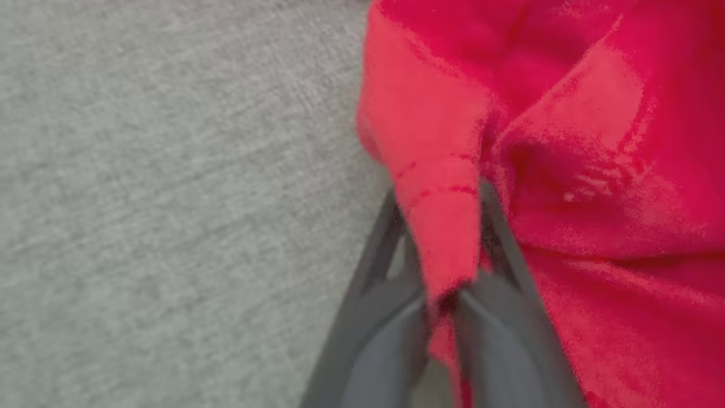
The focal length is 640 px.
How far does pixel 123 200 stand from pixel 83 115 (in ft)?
0.08

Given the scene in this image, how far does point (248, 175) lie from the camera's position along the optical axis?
0.12 metres

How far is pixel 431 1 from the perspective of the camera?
0.11 metres

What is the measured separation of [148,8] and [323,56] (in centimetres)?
4.4

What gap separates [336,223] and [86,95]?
6.1 cm

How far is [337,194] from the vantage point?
0.393ft

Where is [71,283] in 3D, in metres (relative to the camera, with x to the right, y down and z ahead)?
(-0.049, 0.013, 0.117)

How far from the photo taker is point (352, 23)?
5.49 inches

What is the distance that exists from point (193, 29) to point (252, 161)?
0.04m

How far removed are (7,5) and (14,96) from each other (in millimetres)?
29

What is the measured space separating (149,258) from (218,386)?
27 mm

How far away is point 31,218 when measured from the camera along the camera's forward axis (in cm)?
12.4

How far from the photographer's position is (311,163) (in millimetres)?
124

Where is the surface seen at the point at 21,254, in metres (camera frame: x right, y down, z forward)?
(-0.059, 0.009, 0.121)

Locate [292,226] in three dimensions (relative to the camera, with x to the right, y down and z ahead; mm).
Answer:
(-12, 4, 118)

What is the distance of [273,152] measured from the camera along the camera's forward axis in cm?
12.6

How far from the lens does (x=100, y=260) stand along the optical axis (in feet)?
0.39

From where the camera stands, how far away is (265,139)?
0.13 m
